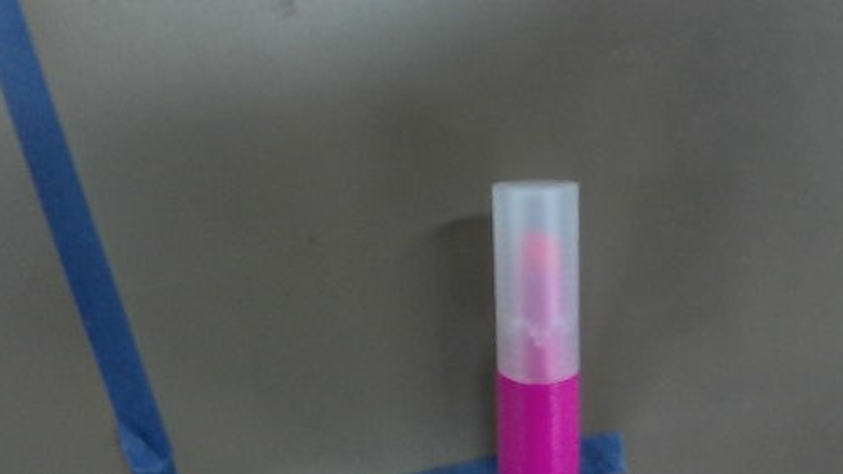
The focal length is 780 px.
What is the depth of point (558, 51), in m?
0.158
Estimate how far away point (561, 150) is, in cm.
16.0
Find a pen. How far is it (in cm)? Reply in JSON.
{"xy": [534, 214], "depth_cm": 14.1}
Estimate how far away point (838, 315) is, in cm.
16.1
